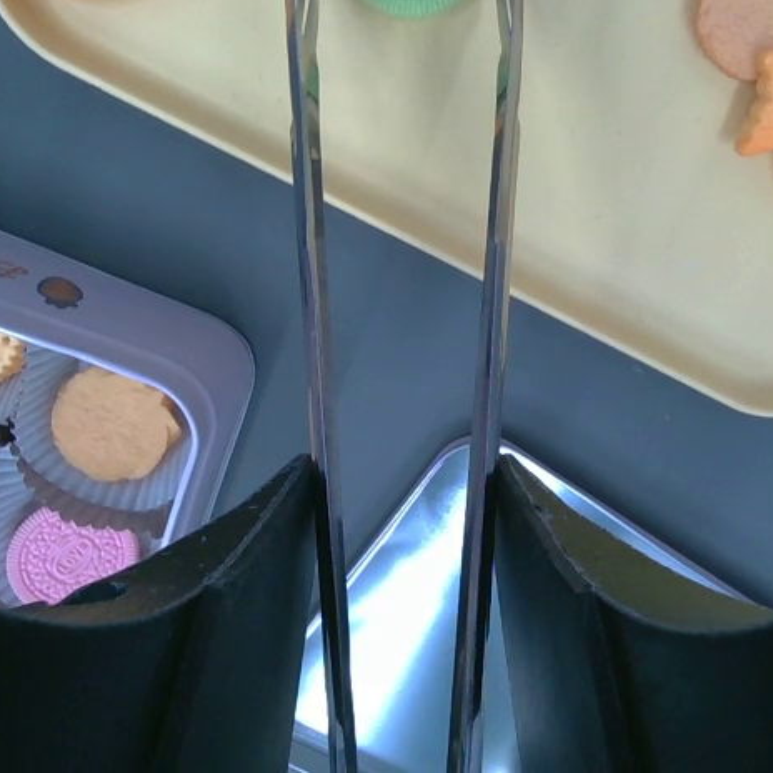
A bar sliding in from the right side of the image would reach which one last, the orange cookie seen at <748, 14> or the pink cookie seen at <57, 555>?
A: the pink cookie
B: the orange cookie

A: the pink cookie

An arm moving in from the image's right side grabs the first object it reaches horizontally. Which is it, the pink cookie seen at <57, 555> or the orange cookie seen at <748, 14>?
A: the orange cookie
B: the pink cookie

A: the orange cookie

